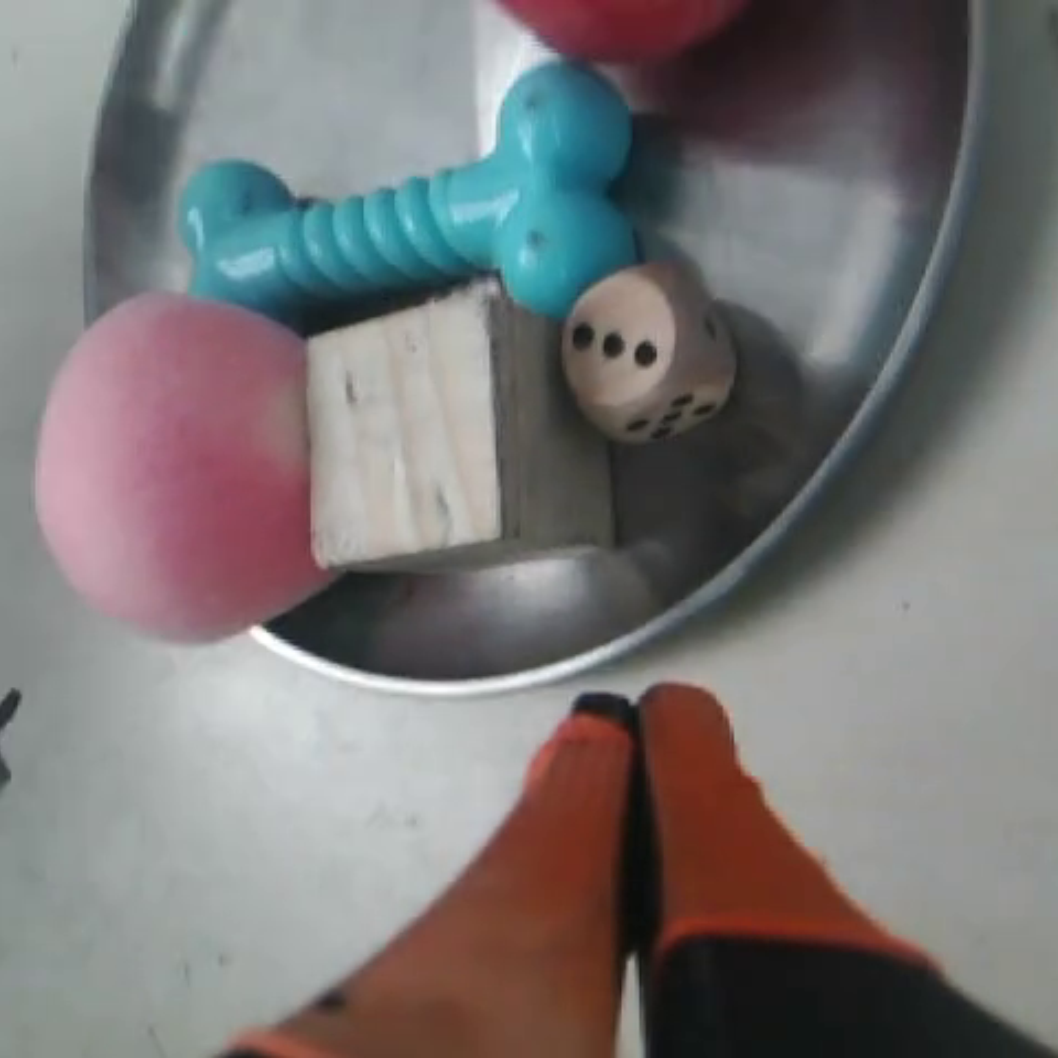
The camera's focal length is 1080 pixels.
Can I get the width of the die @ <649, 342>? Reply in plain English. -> The die @ <649, 342> is approximately 3.8 cm in width.
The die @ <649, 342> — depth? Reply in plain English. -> From the lens, the die @ <649, 342> is about 22.7 cm away.
